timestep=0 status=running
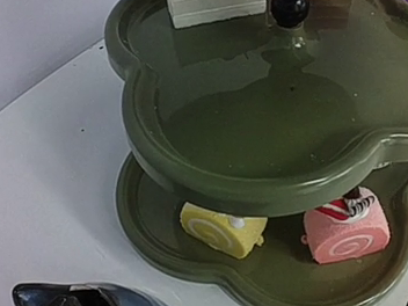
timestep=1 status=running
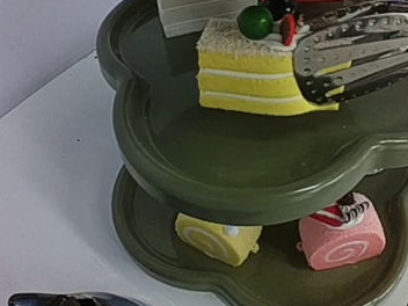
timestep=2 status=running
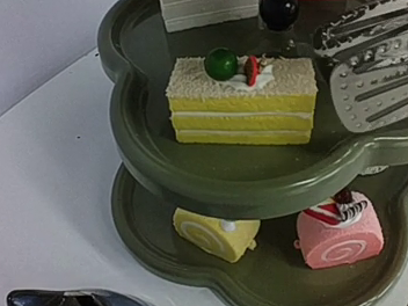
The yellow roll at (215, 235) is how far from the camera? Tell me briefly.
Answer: 0.267 metres from the camera.
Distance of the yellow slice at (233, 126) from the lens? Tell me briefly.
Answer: 0.182 metres or so.
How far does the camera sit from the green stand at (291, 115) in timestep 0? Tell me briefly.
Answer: Estimated at 0.202 metres.
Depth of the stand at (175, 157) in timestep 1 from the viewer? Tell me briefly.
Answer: 0.191 metres, roughly.
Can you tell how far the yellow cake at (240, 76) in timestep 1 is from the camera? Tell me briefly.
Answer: Around 0.176 metres.
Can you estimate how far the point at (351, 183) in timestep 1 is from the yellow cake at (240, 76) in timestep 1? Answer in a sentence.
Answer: They're about 0.070 metres apart.
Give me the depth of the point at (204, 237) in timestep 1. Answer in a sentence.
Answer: The camera is 0.279 metres from the point at (204, 237) in timestep 1.
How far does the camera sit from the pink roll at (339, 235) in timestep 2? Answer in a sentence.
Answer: The depth is 0.243 metres.
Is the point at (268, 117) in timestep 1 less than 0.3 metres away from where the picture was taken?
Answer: yes
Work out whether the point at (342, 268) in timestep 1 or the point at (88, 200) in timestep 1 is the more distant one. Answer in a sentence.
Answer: The more distant is the point at (88, 200) in timestep 1.
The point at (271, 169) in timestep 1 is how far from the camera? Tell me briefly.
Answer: Depth: 0.180 metres.
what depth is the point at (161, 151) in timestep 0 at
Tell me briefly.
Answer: Approximately 0.182 metres.
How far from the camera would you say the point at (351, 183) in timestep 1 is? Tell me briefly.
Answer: 0.170 metres, roughly.
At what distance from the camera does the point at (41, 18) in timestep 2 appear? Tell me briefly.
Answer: 0.450 metres from the camera.
